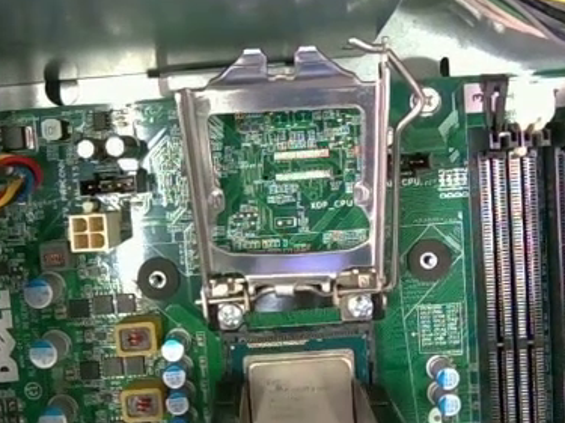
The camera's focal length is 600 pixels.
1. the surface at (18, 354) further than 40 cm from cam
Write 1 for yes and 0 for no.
0
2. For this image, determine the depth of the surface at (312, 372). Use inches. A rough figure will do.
Approximately 6 in.
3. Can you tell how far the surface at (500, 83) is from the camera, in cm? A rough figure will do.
Approximately 15 cm.
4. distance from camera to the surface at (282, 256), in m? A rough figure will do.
Approximately 0.16 m.
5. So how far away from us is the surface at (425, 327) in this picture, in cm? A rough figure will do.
Approximately 17 cm.
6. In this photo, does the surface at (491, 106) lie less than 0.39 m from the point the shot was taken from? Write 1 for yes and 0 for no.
1
